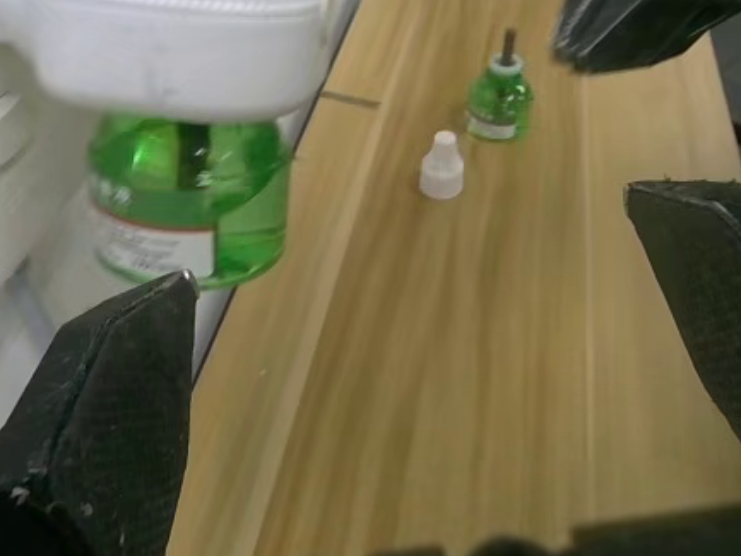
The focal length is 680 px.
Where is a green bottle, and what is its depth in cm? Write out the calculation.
Position in the image: (500, 98)
Opposite edges: (476, 80), (530, 89)
Span in the image = √((530 - 476)² + (89 - 80)²) = 55 px
True span ≈ 3.6 cm
Distance from the camera = focal length · true span / span in the image = 680 · 3.6 / 55 = 44.5 cm
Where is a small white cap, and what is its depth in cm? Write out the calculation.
Position in the image: (444, 166)
Opposite edges: (441, 132), (441, 199)
Span in the image = 199 - 132 = 67 px
True span ≈ 4.2 cm
Distance from the camera = focal length · true span / span in the image = 680 · 4.2 / 67 = 42.6 cm
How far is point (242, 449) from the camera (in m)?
0.291
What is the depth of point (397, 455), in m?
0.296
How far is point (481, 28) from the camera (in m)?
0.569
